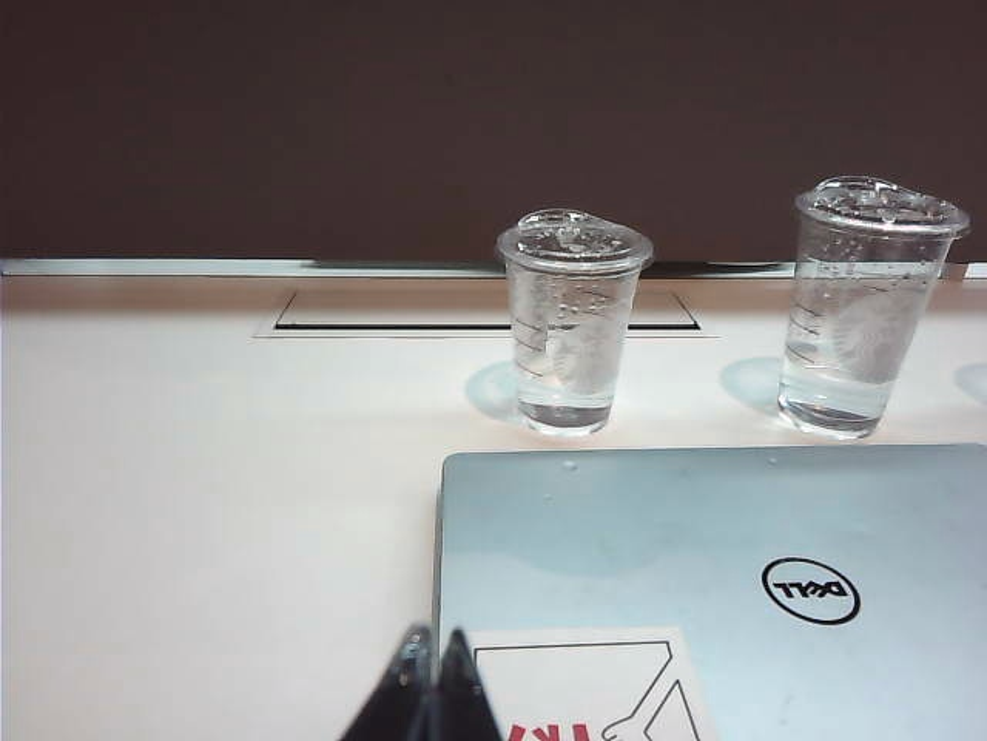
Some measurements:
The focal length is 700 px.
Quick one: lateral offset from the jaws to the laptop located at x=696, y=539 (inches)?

3.9 in to the right

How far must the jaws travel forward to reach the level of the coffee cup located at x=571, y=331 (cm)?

31.7 cm

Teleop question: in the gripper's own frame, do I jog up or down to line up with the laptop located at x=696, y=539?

Down

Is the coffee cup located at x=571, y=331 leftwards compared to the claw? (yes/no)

No

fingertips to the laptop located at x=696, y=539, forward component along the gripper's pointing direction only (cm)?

19.5 cm

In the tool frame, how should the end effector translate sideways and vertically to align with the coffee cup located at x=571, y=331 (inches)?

1.8 in to the right and 4.1 in down

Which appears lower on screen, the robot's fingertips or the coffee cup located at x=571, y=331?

The robot's fingertips

